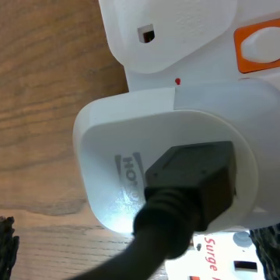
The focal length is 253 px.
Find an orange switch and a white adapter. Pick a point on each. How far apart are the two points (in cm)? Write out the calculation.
Orange switch: pixel (270, 43), depth ≈ 8.4 cm
White adapter: pixel (145, 137), depth ≈ 7.1 cm
Gap across the image ≈ 5.3 cm
Depth gap = 8.4 − 7.1 = 1.3 cm
Total distance = √(gap across the image² + depth gap²) = √(5.3² + 1.3²) = 5.5 cm
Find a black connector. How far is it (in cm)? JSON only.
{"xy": [188, 179], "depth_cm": 4.2}
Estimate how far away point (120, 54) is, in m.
0.099
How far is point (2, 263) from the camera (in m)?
0.085
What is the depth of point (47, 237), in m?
0.184
